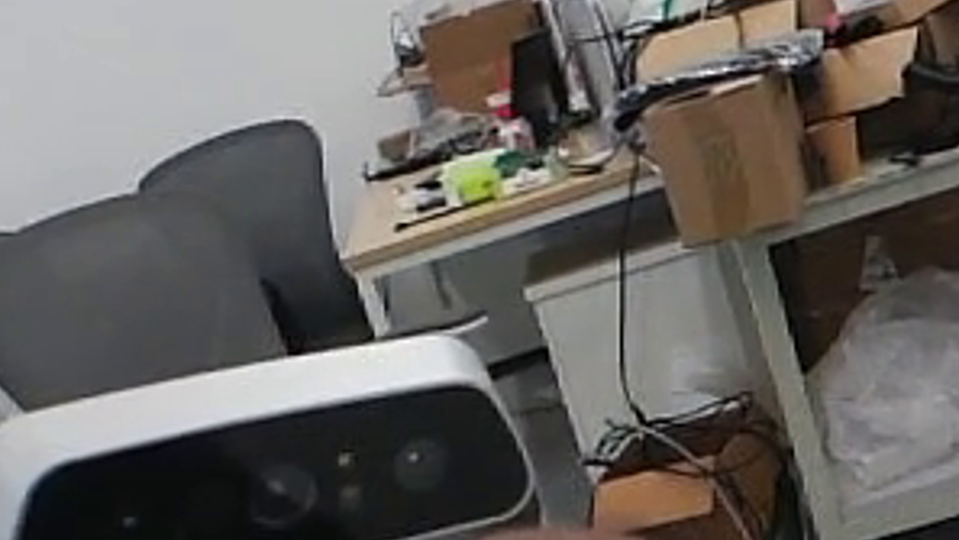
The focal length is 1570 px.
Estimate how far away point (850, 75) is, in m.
2.20
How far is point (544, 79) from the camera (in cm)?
335.6
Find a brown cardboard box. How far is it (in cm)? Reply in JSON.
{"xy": [724, 143], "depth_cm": 208.9}
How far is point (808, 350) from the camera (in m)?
2.63
